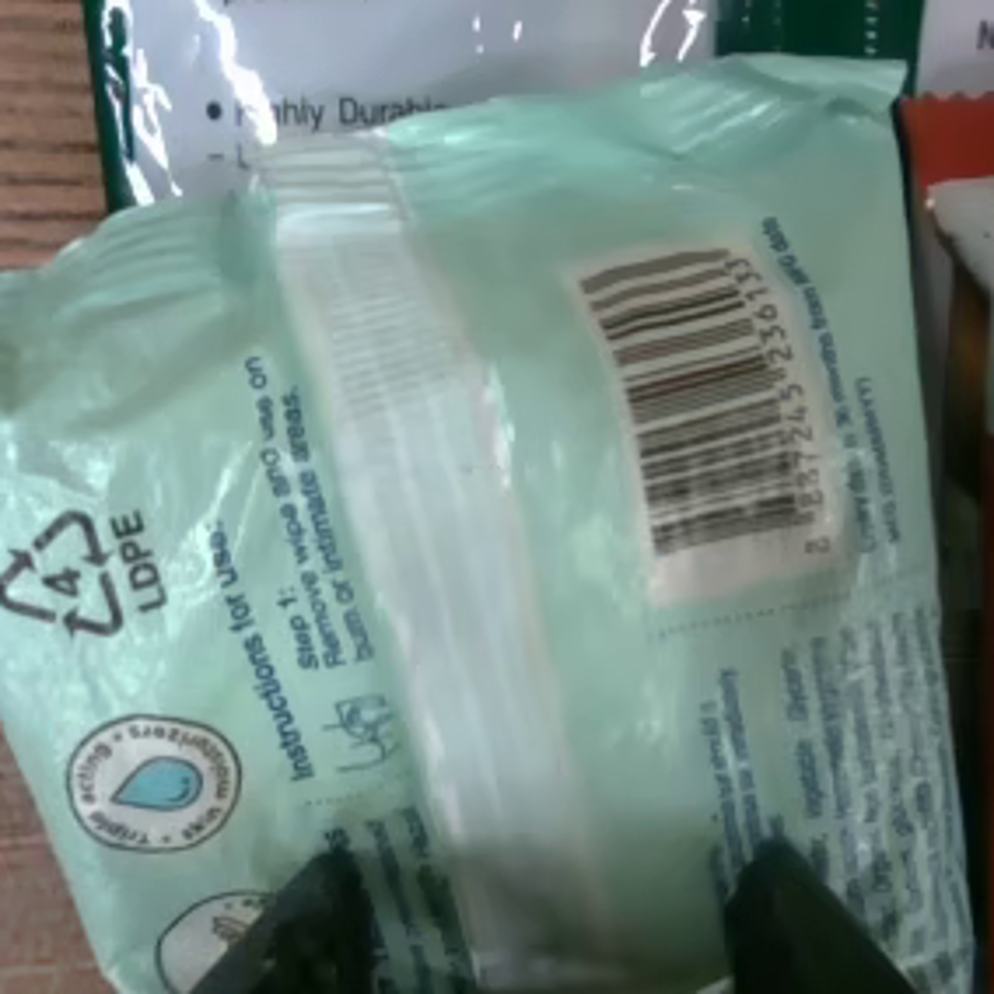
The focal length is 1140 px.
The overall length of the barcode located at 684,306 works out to two centimetres.
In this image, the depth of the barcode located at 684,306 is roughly nine centimetres.
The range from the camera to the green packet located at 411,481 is eight centimetres.
